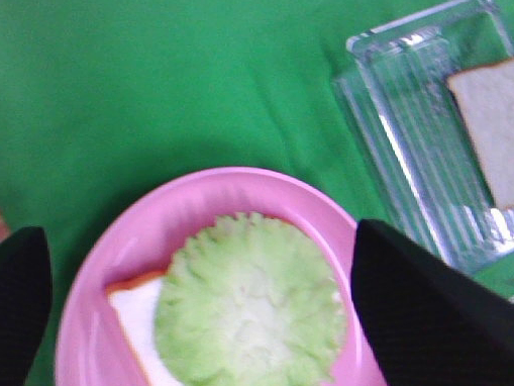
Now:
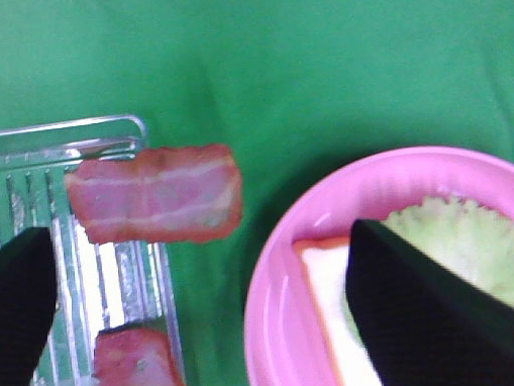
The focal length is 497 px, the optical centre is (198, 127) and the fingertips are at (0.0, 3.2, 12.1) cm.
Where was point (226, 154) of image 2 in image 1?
out of view
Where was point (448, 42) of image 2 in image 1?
[223, 69]
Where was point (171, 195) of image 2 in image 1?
out of view
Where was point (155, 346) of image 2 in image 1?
out of view
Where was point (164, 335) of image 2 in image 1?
out of view
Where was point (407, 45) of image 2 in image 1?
[187, 76]
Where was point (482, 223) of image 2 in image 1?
[269, 233]
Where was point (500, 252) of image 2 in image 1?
[288, 257]
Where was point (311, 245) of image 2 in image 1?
[118, 287]
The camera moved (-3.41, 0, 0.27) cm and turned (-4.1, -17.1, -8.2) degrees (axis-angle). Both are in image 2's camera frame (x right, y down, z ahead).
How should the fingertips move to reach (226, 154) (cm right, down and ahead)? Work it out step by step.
Same point in image 1: out of view, so can't triangulate
Depth by eye ≈ 21.2 cm
Right of the camera = (x - centre x) · depth / focal length = (226 - 198) · 21.2 / 497 = 1.2 cm
Down from the camera = (y - centre y) · depth / focal length = (154 - 127) · 21.2 / 497 = 1.2 cm
Offset = (right, down, depth) - fingertips = (1.2, 1.2, 21.2) - (0.0, 3.2, 12.1) = (1.2, -2.0, 9.1) cm
Would closing now pinch that exact spot? no
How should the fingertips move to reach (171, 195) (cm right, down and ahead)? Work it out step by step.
Same point in image 1: out of view, so can't triangulate
Depth by eye ≈ 22.2 cm
Right of the camera = (x - centre x) · depth / focal length = (171 - 198) · 22.2 / 497 = -1.2 cm
Down from the camera = (y - centre y) · depth / focal length = (195 - 127) · 22.2 / 497 = 3.0 cm
Offset = (right, down, depth) - fingertips = (-1.2, 3.0, 22.2) - (0.0, 3.2, 12.1) = (-1.2, -0.2, 10.1) cm
Would closing now pinch that exact spot? no
